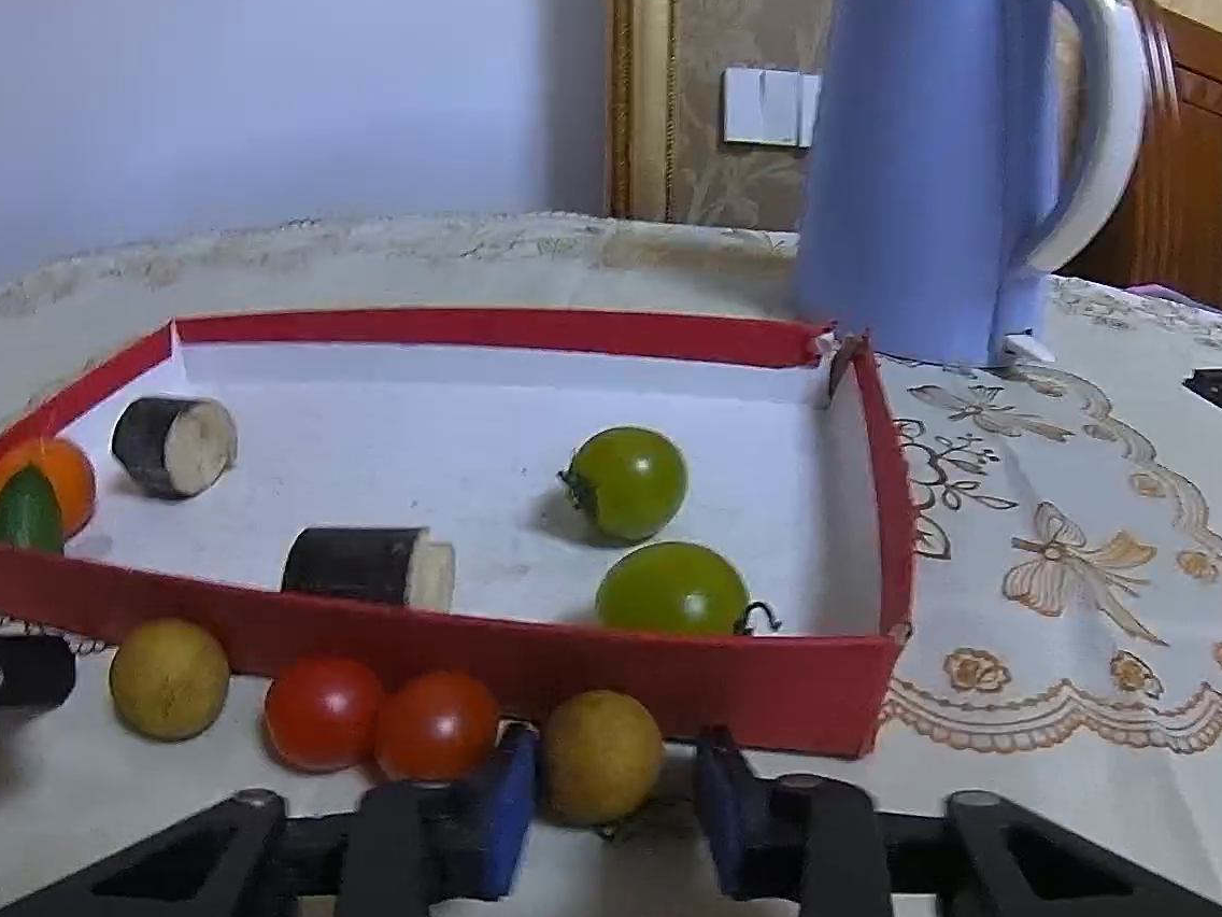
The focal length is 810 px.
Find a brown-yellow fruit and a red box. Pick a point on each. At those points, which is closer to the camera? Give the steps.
Brown-yellow fruit: pixel (602, 745), depth: about 14.9 cm
Red box: pixel (740, 380), depth: about 31.6 cm
Comparison: 14.9 < 31.6
Closer to the camera: brown-yellow fruit
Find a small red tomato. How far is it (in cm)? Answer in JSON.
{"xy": [322, 706], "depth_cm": 16.1}
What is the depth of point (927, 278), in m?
0.362
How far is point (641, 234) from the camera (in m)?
0.594
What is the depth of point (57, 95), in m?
0.796
